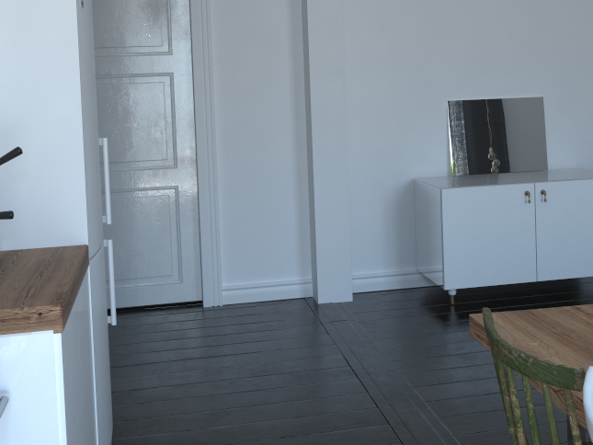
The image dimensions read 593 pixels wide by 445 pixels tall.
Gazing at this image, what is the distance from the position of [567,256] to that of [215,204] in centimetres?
222

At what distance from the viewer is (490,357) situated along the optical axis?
414 cm

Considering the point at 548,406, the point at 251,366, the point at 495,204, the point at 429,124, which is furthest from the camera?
the point at 429,124

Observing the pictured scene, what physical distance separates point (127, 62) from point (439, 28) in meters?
2.04

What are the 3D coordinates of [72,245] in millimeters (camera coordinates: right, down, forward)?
(-771, 76, 2852)

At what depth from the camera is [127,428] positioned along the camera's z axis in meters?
3.53

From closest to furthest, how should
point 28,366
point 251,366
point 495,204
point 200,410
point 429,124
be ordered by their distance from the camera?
point 28,366 < point 200,410 < point 251,366 < point 495,204 < point 429,124

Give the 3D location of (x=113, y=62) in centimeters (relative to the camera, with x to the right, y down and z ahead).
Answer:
(-114, -99, 499)

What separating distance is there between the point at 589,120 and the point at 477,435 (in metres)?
3.02

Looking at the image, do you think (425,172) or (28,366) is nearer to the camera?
(28,366)

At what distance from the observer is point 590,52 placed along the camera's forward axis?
545 cm

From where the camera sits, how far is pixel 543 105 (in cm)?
544

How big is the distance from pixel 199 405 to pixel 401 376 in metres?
0.95

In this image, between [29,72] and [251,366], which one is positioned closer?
[29,72]

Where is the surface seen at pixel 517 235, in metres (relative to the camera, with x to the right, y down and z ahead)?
(1.35, 0.08, 4.97)

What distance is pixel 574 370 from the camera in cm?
166

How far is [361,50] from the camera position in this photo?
17.0 feet

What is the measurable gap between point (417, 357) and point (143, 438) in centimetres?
145

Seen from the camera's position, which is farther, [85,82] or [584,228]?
[584,228]

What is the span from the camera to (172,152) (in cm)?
515

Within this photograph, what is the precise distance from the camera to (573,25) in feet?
17.7

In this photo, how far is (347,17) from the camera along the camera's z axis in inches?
202

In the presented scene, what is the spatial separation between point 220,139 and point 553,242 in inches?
85.6
